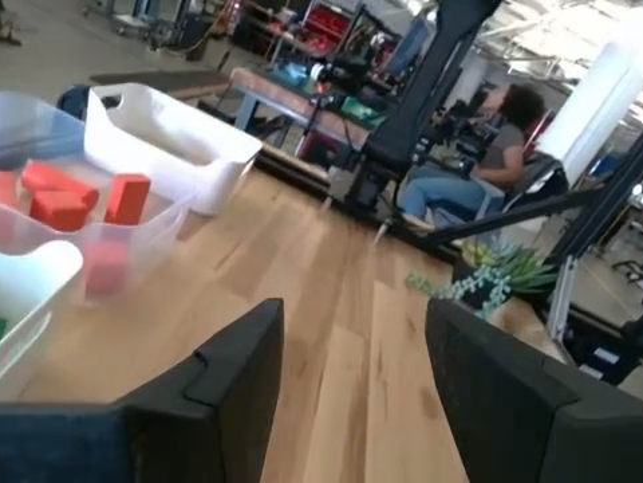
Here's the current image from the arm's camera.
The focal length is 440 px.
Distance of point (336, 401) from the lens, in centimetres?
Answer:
Around 36 cm.
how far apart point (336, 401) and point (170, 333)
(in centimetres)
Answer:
Around 15 cm.
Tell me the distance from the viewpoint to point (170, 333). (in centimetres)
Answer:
Around 34 cm.
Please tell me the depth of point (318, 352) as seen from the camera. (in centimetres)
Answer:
Around 41 cm.
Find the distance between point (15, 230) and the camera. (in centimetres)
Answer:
Around 30 cm.
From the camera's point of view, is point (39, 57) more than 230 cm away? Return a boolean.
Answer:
True
